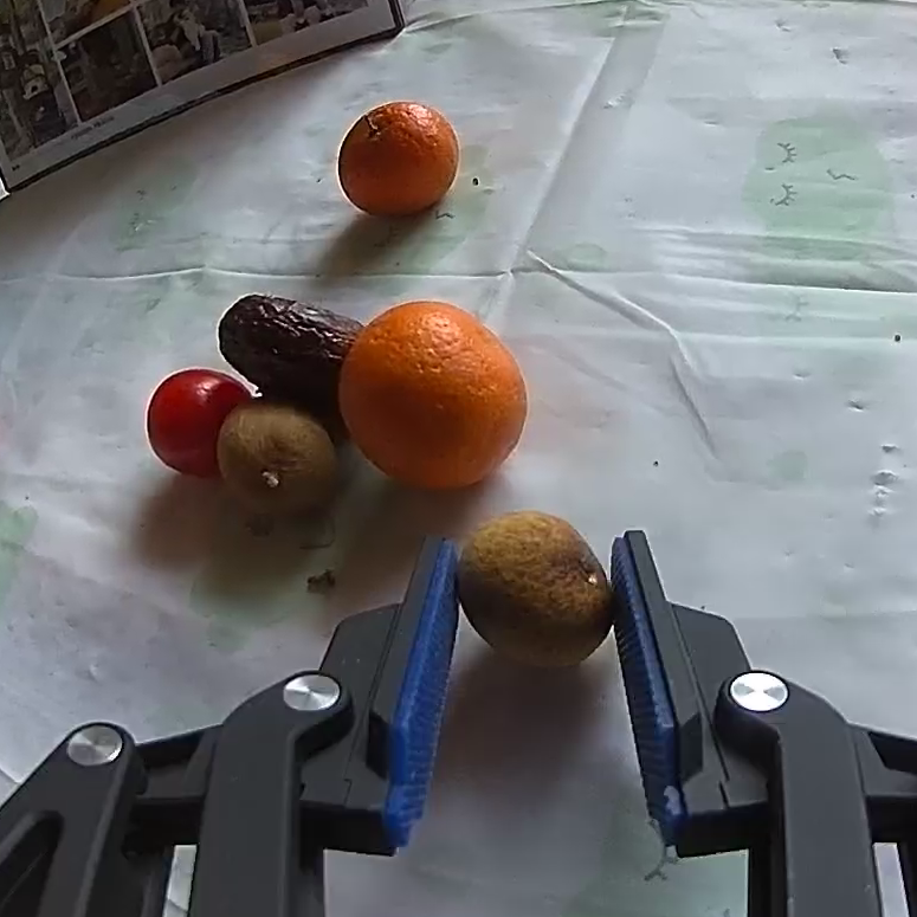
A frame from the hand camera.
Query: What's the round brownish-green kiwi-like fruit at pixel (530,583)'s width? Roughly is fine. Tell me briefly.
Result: Around 23 mm across.
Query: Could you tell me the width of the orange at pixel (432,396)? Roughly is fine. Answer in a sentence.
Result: I'd estimate 38 mm.
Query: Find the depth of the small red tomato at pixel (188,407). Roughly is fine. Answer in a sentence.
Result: It's roughly 163 mm from the lens.
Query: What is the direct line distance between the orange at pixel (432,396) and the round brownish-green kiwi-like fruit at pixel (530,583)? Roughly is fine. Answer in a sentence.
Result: They're about 43 mm apart.
